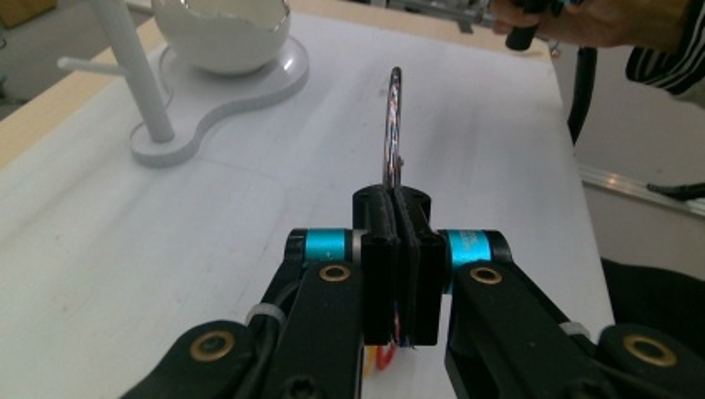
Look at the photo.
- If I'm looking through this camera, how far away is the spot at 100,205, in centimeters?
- 29.0 centimeters.
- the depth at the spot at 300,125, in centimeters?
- 37.4 centimeters.
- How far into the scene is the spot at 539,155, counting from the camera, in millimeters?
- 377 millimeters.
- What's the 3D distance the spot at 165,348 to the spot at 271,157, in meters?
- 0.182 meters.
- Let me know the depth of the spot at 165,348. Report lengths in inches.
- 8.9 inches.
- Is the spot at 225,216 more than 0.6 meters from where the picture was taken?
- No.
